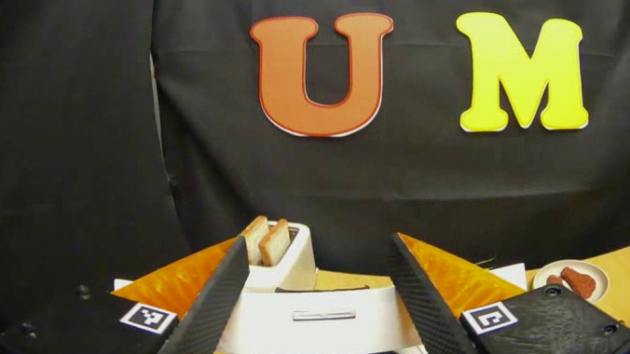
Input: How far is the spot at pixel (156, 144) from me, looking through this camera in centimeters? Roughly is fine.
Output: roughly 65 cm
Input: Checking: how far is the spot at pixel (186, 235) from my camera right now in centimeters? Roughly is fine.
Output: roughly 77 cm
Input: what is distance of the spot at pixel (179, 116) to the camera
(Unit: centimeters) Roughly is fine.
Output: roughly 65 cm
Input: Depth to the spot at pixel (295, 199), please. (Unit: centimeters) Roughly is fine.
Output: roughly 68 cm
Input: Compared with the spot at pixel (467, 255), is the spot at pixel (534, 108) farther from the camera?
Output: no
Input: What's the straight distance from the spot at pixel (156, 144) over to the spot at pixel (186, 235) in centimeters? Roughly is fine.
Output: roughly 30 cm
